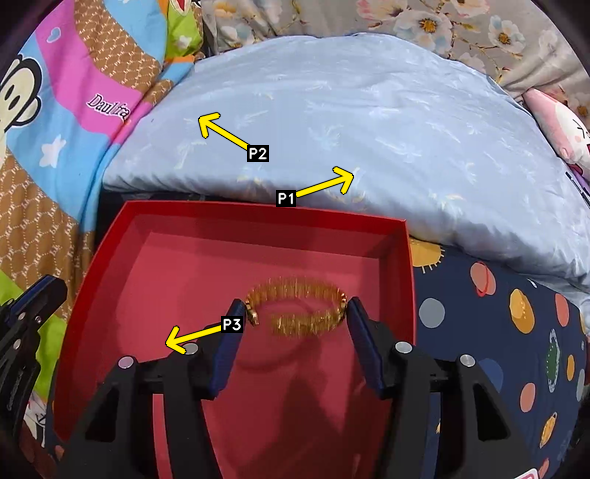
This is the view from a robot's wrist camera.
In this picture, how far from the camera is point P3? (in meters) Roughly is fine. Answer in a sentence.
Relative to the camera, point P3 sits at a depth of 0.15 m.
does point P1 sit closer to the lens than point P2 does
yes
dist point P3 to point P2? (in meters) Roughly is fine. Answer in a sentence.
The distance of point P3 from point P2 is about 0.27 m.
